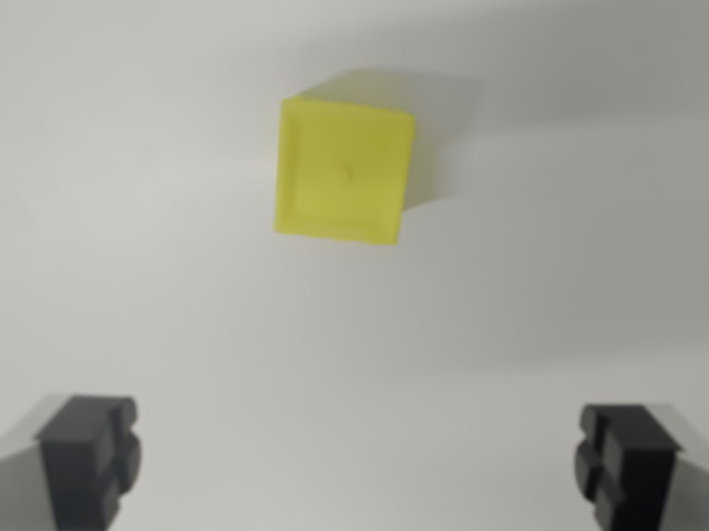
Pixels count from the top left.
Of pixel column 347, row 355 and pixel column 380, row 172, pixel column 380, row 172 is higher.
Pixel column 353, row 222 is 2 in above the table.
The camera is 11 in above the table.
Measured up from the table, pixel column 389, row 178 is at 2 in.
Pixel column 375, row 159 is 2 in above the table.
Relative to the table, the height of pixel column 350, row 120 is 2 in.
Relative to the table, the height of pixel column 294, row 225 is 2 in.
